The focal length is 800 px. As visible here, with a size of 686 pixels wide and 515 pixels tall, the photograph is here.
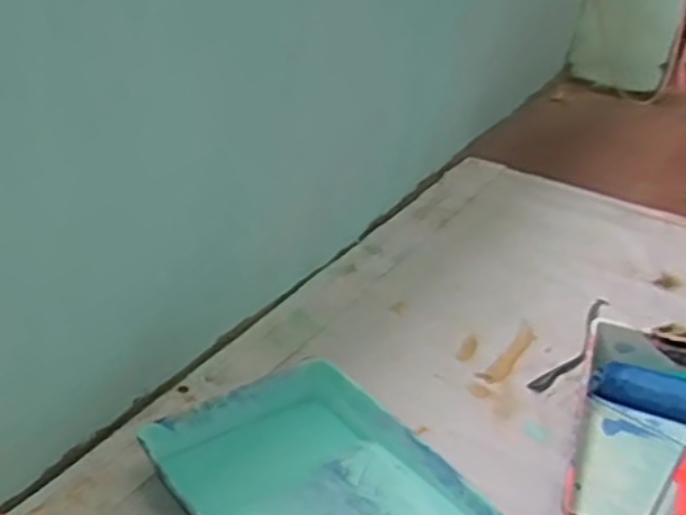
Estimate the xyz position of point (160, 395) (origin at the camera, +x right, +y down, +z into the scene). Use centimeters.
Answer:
(-23.1, 17.3, 98.4)

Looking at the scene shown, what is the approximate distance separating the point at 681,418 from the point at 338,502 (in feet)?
1.426

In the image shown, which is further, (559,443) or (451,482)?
(559,443)

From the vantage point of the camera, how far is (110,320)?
0.910 metres

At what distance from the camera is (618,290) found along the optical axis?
1275mm

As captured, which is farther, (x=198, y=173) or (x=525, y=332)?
(x=525, y=332)

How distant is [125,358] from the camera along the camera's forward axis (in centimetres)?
92.9

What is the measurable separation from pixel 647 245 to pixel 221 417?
80.8cm

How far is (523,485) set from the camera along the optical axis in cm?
94.2

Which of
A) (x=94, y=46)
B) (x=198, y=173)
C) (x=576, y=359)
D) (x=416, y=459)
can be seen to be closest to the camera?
(x=94, y=46)

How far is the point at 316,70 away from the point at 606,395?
22.02 inches

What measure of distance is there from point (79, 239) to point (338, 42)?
48.6cm

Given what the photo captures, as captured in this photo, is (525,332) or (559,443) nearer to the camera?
(559,443)

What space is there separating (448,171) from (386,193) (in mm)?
232

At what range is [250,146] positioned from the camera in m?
1.055

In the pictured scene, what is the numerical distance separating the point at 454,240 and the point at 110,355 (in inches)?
25.46

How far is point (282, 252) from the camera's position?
117.3 centimetres

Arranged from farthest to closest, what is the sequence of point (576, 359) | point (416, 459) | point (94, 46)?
point (576, 359) → point (416, 459) → point (94, 46)

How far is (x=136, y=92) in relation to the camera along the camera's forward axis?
84.8 cm

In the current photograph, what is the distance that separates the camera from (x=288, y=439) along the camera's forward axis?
35.95 inches

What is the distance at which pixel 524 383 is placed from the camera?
1103mm

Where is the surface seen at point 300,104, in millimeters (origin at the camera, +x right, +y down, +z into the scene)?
(-63, -208, 1124)

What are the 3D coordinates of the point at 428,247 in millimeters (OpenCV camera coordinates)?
(132, -14, 1339)
